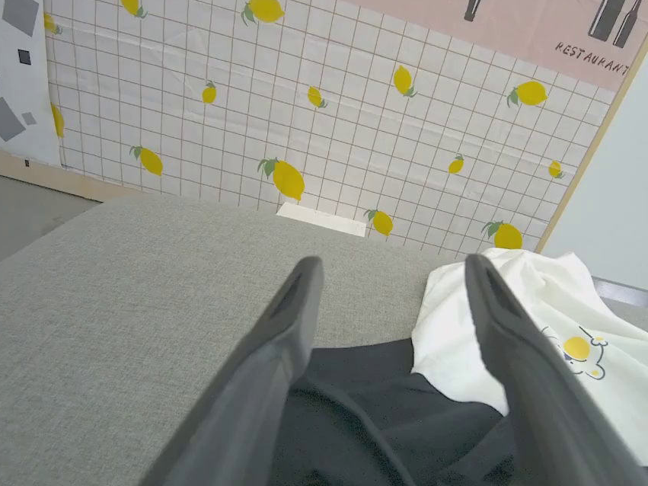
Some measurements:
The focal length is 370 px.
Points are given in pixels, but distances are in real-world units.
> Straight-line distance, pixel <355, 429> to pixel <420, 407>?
approx. 5.1 centimeters
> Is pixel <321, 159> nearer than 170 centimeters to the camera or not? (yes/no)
yes
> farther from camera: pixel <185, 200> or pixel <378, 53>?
pixel <378, 53>
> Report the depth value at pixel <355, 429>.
approx. 22.2 centimeters
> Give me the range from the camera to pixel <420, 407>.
approx. 24.6 centimeters
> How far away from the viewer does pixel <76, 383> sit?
approx. 23.6 centimeters
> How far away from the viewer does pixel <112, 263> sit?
approx. 33.9 centimeters
